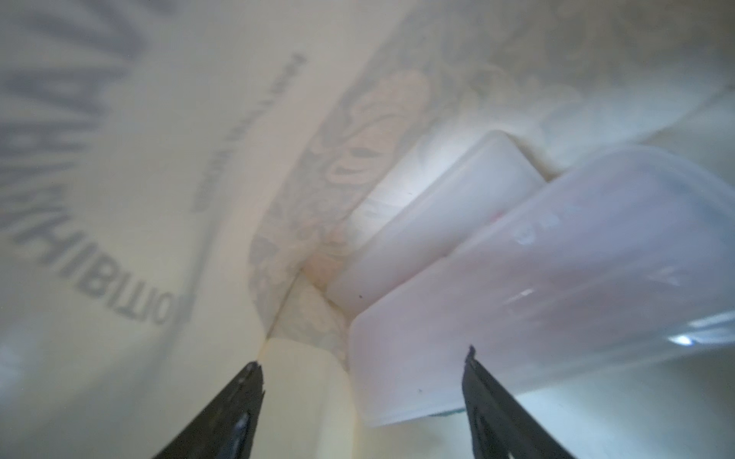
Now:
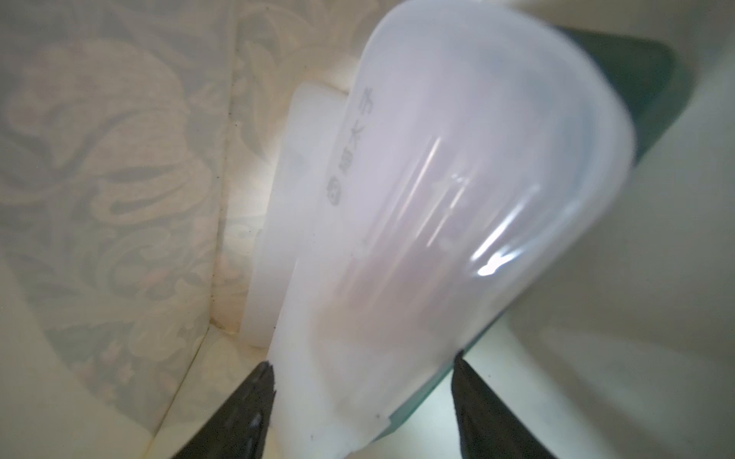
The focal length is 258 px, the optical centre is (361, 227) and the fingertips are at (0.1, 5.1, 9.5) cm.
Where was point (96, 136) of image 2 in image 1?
[369, 124]
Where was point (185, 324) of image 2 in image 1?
[291, 264]
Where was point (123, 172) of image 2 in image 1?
[359, 149]
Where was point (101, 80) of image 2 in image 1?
[398, 93]
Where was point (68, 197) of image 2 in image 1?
[329, 156]
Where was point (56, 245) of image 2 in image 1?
[301, 182]
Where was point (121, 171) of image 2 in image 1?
[358, 148]
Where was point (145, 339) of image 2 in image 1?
[275, 264]
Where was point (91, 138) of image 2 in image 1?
[366, 124]
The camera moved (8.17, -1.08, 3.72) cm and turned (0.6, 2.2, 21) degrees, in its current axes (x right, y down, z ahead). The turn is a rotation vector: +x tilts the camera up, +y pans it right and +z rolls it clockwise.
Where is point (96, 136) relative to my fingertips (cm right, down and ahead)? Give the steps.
In image 1: (369, 124)
Lens distortion: small
With the camera's turn undone = (369, 124) rotated by (-0.6, -2.2, -21) degrees = (322, 133)
Disparity in x = 322 − 96 = 226 px
Pixels from centre = 322 − 361 = -39 px
Depth = (focal length × move right − pixels from centre × move ahead) ÷ disparity = (258 × 8.17 − (-39) × 3.72) ÷ 226 = (2107.86 − (-145.08)) ÷ 226 = 2252.94 ÷ 226 = 10.0 cm
Right of the camera ≈ -10.3 cm
Down from the camera ≈ -3.3 cm
Offset = (right, down, depth) − fingertips = (-10.3, -3.3, 10.0) − (0.1, 5.1, 9.5) = (-10.4, -8.4, 0.5) cm
Would the fingertips close on that exact spot? no
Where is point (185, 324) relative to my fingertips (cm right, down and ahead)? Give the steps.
In image 1: (291, 264)
Lens distortion: small
With the camera's turn undone = (291, 264) rotated by (-0.6, -2.2, -21) degrees = (299, 292)
Disparity in x = 299 − 185 = 114 px
Pixels from centre = 299 − 361 = -62 px
Depth = (focal length × move right − pixels from centre × move ahead) ÷ disparity = (258 × 8.17 − (-62) × 3.72) ÷ 114 = (2107.86 − (-230.64)) ÷ 114 = 2338.5 ÷ 114 = 20.5 cm
Right of the camera ≈ -14.0 cm
Down from the camera ≈ 7.2 cm
Offset = (right, down, depth) − fingertips = (-14.0, 7.2, 20.5) − (0.1, 5.1, 9.5) = (-14.1, 2.1, 11.0) cm
Would the fingertips close on that exact spot? no
